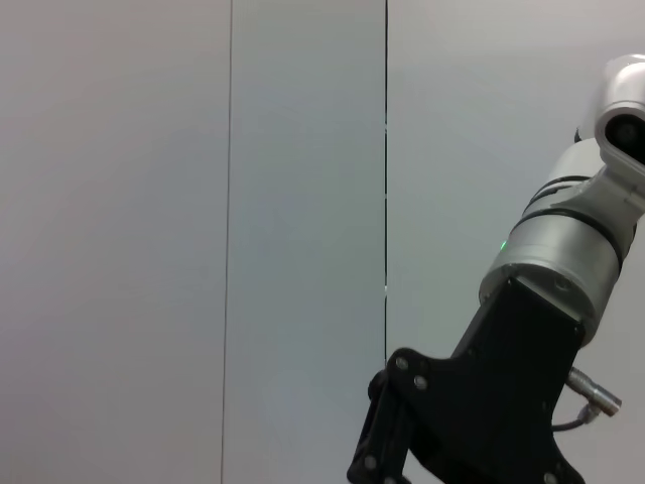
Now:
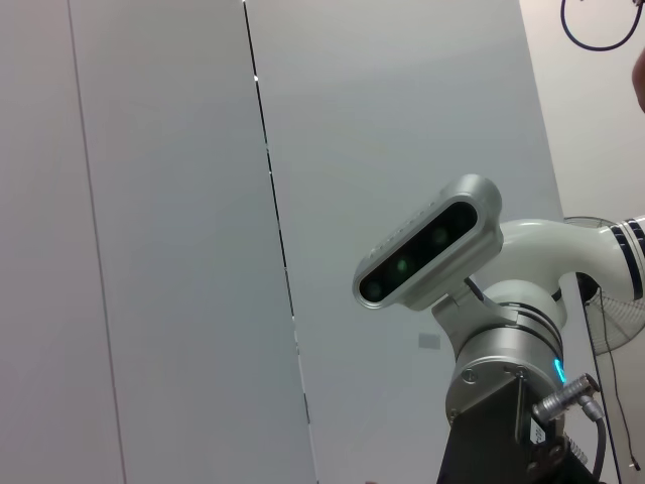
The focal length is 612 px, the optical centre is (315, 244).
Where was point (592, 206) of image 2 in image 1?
out of view
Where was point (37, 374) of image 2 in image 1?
[166, 290]
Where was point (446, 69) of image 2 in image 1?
[589, 55]
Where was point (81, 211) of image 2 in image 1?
[218, 148]
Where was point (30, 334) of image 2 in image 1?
[165, 253]
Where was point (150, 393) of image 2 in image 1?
[254, 327]
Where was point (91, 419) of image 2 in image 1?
[203, 340]
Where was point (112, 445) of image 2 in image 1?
[217, 366]
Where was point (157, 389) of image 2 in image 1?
[260, 325]
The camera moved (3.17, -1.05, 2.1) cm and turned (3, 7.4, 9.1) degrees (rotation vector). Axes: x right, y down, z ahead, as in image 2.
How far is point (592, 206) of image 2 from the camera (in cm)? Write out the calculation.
Same point in image 1: out of view, so can't triangulate
Depth by eye ~ 202.0 cm
